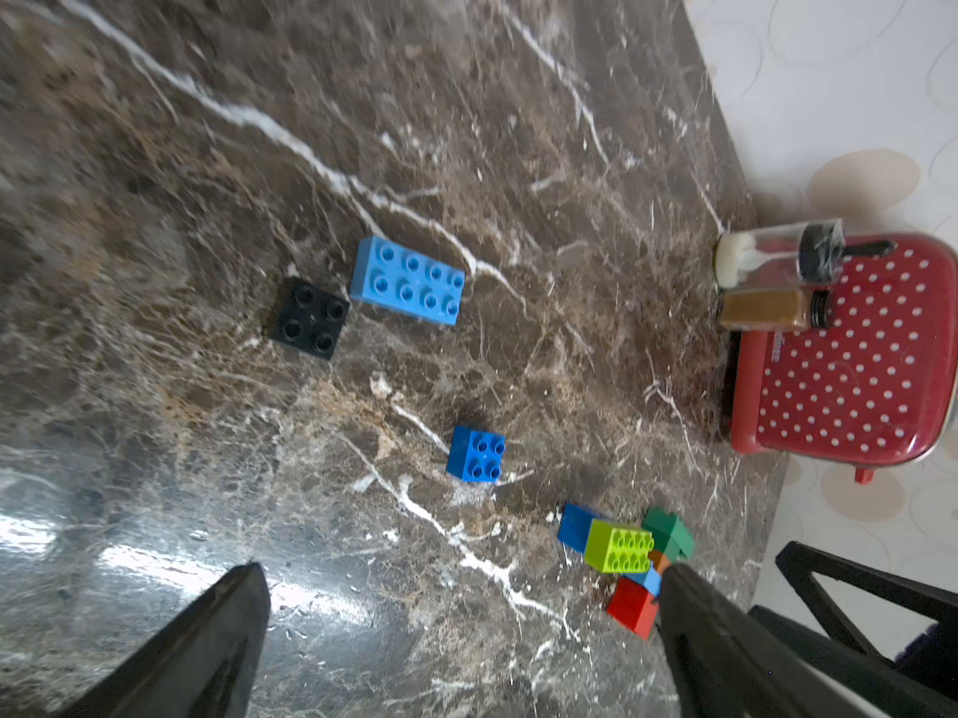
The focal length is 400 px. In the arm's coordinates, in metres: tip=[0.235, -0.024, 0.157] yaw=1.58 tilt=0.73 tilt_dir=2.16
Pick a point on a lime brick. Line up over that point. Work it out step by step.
Lime brick: pixel (621, 544)
Going straight down, the gripper lands at: (289, 436)
Error right in the image ≈ 0.226 m
Error up in the image ≈ -0.106 m
Image right, in the arm's axes = (cos(yaw), sin(yaw)) = (cos(1.58), sin(1.58)) = (-0.009, 1.000)
Image up, in the arm's axes = (-sin(yaw), cos(yaw)) = (-1.000, -0.009)
Move = error right * image right + error up * image up = 0.226 * (-0.009, 1.000) + (-0.106) * (-1.000, -0.009) = (0.104, 0.227) m
New position = tip + move = (0.235, -0.024) + (0.104, 0.227) = (0.339, 0.203) m
Distance to move = sqrt(0.104^2 + 0.227^2) = 0.250 m
Already lined up (within 0.02 m)? 0.250 >= 0.02, so no
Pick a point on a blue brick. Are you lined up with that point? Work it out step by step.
Blue brick: pixel (401, 280)
Going straight down, the gripper lands at: (289, 436)
Error right in the image ≈ 0.058 m
Error up in the image ≈ 0.079 m
Image right, in the arm's axes = (cos(yaw), sin(yaw)) = (cos(1.58), sin(1.58)) = (-0.009, 1.000)
Image up, in the arm's axes = (-sin(yaw), cos(yaw)) = (-1.000, -0.009)
Move = error right * image right + error up * image up = 0.058 * (-0.009, 1.000) + 0.079 * (-1.000, -0.009) = (-0.080, 0.057) m
New position = tip + move = (0.235, -0.024) + (-0.080, 0.057) = (0.155, 0.033) m
Distance to move = sqrt((-0.080)^2 + 0.057^2) = 0.098 m
Lined up (within 0.02 m)? 0.098 >= 0.02, so no
